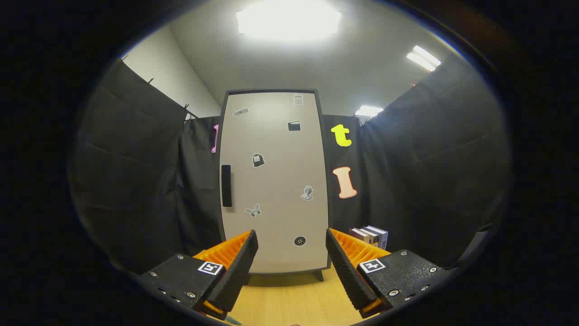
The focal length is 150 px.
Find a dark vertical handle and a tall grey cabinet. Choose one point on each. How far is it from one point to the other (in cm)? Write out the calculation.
Dark vertical handle: at (226, 185), depth ≈ 41.6 cm
Tall grey cabinet: at (274, 181), depth ≈ 45.2 cm
Gap across the image ≈ 14.5 cm
Depth gap = 45.2 − 41.6 = 3.6 cm
Distance = √(gap across the image² + depth gap²) = √(14.5² + 3.6²) = 14.9 cm
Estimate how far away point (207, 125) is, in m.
1.35
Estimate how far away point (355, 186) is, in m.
1.29
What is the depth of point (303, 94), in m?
0.52
